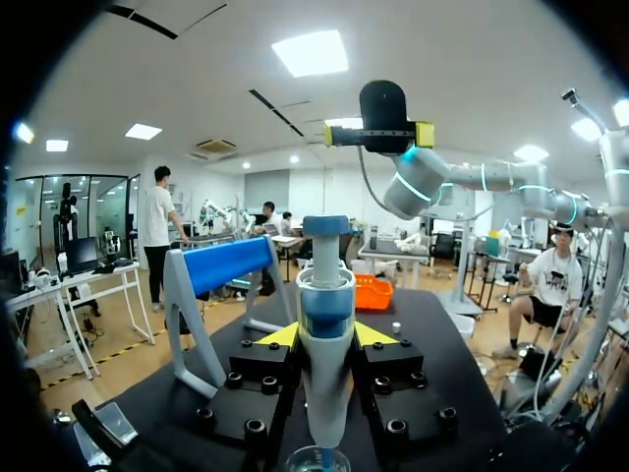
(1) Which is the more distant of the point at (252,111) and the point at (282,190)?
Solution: The point at (282,190).
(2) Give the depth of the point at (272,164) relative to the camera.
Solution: 17.4ft.
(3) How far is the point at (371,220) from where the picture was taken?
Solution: 17.8ft.
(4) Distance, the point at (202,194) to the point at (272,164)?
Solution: 6.8ft.
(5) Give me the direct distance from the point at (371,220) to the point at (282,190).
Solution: 8.9ft.
